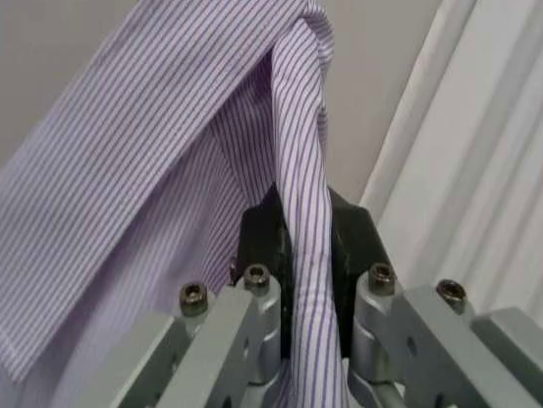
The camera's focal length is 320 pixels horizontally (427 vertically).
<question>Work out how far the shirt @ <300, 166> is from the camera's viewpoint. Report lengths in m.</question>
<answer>0.119 m.</answer>
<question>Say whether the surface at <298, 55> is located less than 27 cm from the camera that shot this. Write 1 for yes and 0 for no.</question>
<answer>1</answer>
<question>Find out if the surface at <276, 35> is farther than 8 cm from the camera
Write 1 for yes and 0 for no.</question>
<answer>1</answer>
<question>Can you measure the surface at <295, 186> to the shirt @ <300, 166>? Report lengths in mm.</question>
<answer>roughly 7 mm</answer>
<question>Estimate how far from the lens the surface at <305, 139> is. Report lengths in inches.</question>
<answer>Somewhere near 4.8 in.</answer>
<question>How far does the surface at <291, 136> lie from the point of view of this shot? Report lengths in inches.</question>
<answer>I'd say 4.9 in.</answer>
